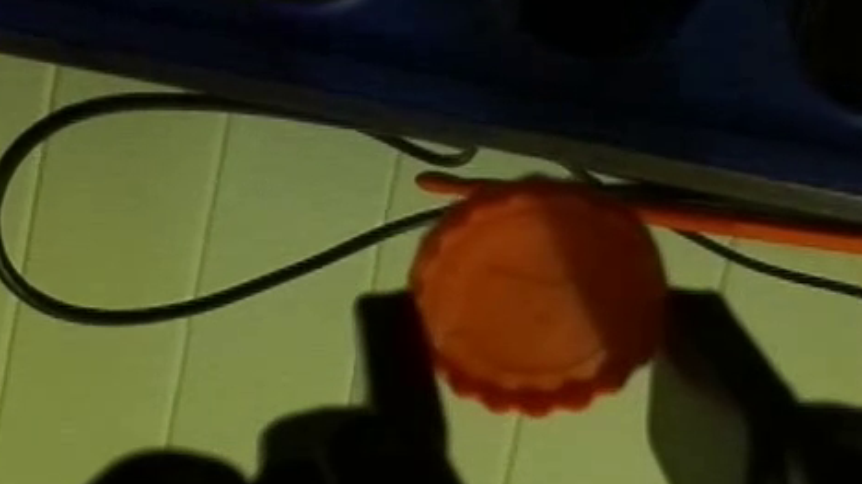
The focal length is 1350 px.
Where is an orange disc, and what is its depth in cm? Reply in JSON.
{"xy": [538, 271], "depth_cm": 15.6}
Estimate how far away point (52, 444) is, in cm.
66.4
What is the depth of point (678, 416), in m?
0.163
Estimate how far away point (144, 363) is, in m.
0.657
